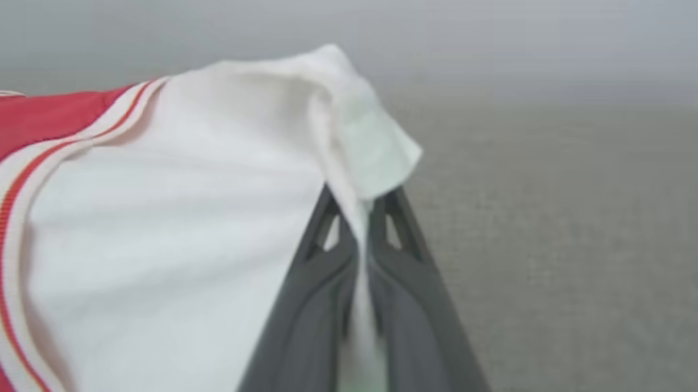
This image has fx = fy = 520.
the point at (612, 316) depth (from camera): 25.9 cm.
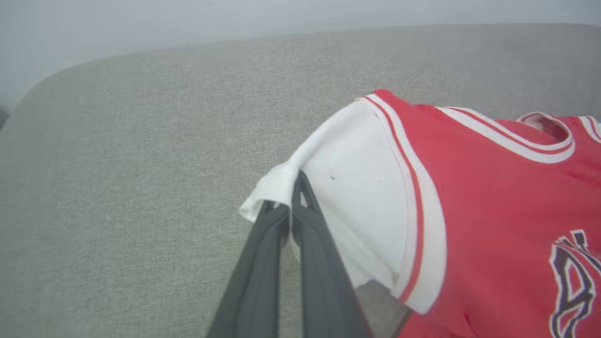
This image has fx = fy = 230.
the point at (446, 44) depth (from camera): 32.9 cm.
